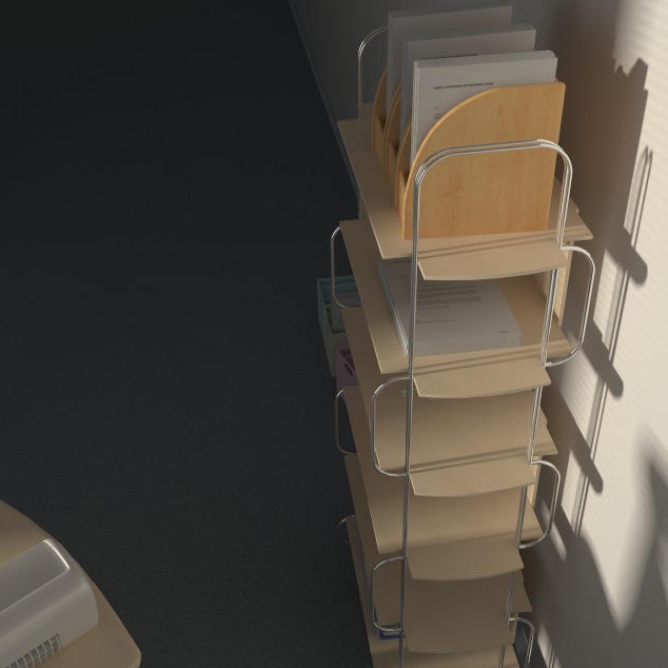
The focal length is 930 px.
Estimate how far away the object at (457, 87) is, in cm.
166.2
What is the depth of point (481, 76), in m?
1.510
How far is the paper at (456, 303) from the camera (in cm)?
183.9
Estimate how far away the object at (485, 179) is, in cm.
156.0
